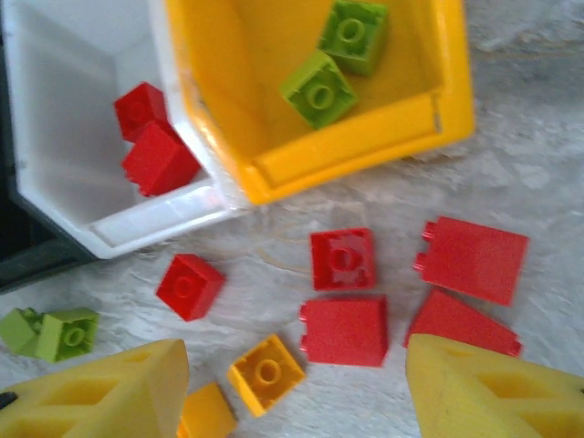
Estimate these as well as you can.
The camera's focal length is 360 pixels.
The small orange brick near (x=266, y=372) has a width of 3.9 centimetres.
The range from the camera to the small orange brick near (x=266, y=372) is 20.6 centimetres.
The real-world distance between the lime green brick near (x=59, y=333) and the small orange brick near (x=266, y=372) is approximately 15.7 centimetres.
